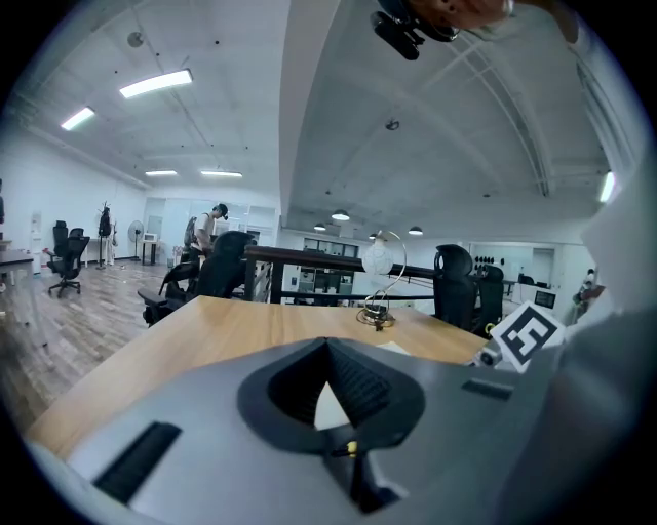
1. Give me the depth of pixel 250,152.
A) 1.5 meters B) 3.3 meters C) 2.2 meters D) 4.9 meters
B) 3.3 meters
2. Need depth of pixel 462,341 from the camera.
A) 0.5 meters B) 0.1 meters C) 0.3 meters D) 0.8 meters
A) 0.5 meters
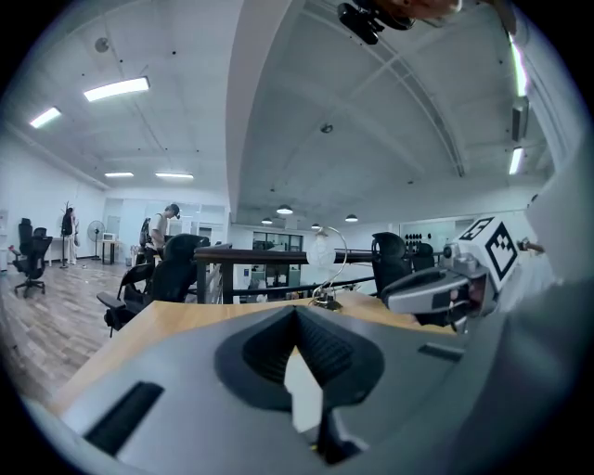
3. Give me the depth of pixel 210,188.
A) 2.3 meters B) 4.1 meters C) 7.3 meters
B) 4.1 meters
4. Need depth of pixel 379,213 from the camera.
A) 2.8 meters B) 5.1 meters
B) 5.1 meters
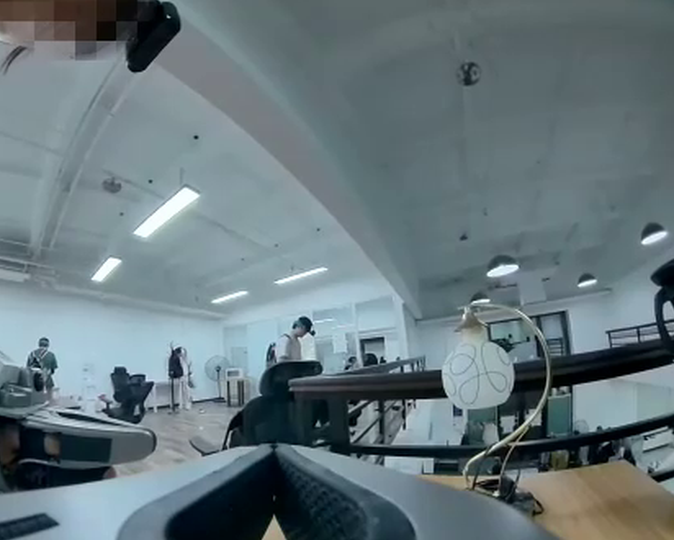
5. Give me the depth of pixel 254,154.
A) 2.9 meters B) 1.6 meters C) 5.4 meters D) 10.1 meters
A) 2.9 meters
6. Need depth of pixel 105,205 from the camera.
A) 2.6 meters B) 1.5 meters C) 4.6 meters D) 8.1 meters
A) 2.6 meters
